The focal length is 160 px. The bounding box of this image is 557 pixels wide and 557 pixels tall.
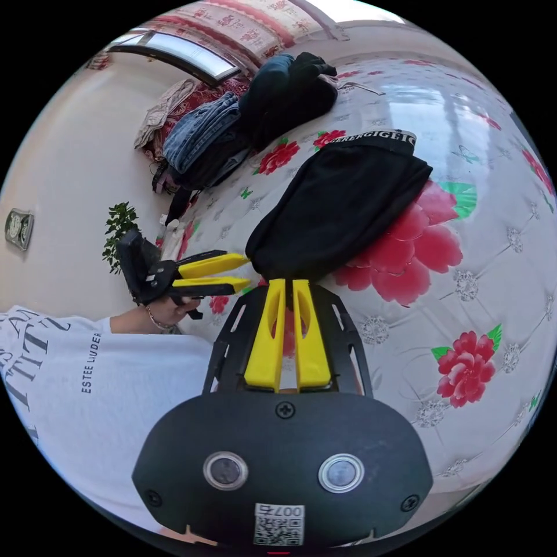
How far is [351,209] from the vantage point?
21.2cm

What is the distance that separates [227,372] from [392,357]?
0.189 metres

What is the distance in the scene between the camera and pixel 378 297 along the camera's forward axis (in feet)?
0.606

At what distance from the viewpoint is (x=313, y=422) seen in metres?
0.040

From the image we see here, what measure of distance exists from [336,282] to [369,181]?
17.1 centimetres

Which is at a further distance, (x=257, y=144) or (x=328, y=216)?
(x=257, y=144)

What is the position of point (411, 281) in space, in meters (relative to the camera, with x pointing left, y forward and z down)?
(-0.163, 0.161, -0.003)

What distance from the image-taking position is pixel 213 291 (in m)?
0.191

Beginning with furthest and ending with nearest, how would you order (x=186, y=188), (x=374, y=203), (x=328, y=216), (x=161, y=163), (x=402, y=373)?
(x=161, y=163)
(x=186, y=188)
(x=328, y=216)
(x=374, y=203)
(x=402, y=373)

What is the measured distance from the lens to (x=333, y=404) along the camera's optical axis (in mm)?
44

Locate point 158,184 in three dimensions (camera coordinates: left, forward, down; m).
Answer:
(1.058, 1.040, -0.873)

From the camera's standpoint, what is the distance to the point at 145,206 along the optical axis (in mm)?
1110

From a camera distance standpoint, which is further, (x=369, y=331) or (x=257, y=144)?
(x=257, y=144)

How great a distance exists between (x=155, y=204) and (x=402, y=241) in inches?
71.18

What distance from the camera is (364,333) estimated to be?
0.606 ft

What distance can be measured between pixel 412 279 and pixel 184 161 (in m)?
0.781

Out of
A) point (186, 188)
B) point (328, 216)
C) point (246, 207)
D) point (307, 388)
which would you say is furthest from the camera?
point (186, 188)

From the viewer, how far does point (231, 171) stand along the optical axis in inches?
24.64

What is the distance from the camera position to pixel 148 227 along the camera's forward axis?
1.190 meters

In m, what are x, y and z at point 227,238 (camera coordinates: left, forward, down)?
(0.151, 0.457, -0.134)

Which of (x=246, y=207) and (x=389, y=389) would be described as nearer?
(x=389, y=389)

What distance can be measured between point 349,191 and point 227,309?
1.127 ft

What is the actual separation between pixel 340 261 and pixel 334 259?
10 mm
